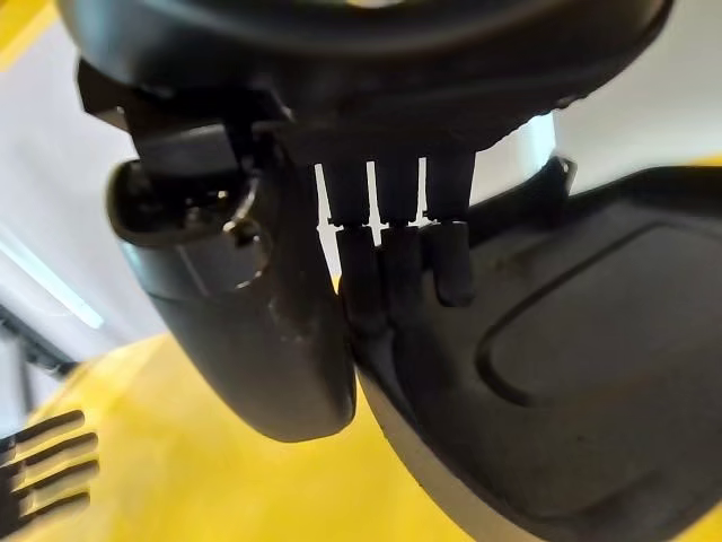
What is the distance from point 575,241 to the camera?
0.587 ft

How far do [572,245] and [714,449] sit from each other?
4.25 inches

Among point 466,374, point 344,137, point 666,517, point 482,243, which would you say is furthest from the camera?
point 482,243

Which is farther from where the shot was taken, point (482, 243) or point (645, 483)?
point (482, 243)

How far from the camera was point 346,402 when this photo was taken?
0.091 metres

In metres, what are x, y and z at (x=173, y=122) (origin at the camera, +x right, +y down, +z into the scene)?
(-0.027, -0.023, 0.049)

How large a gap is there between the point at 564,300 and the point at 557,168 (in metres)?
0.093

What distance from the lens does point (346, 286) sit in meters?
0.103

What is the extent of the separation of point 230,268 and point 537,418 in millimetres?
101

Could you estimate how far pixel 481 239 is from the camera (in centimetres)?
17.7

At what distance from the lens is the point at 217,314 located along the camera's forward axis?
2.35 inches

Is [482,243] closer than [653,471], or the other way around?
[653,471]

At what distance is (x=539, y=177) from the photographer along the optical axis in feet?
0.633

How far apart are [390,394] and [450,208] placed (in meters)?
0.059

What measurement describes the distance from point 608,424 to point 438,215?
80 mm

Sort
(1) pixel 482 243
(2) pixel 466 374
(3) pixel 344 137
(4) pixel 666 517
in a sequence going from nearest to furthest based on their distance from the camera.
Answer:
(3) pixel 344 137 < (4) pixel 666 517 < (2) pixel 466 374 < (1) pixel 482 243

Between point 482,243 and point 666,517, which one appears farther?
point 482,243

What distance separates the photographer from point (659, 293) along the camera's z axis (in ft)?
0.471

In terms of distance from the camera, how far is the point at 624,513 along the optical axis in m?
0.082

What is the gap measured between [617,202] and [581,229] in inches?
1.62

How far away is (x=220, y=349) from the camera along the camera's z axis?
66 millimetres

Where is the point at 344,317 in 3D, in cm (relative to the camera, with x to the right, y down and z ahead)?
(-0.4, 1.0, 9.2)

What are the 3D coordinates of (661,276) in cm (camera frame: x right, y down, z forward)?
(13.5, -0.3, 15.2)
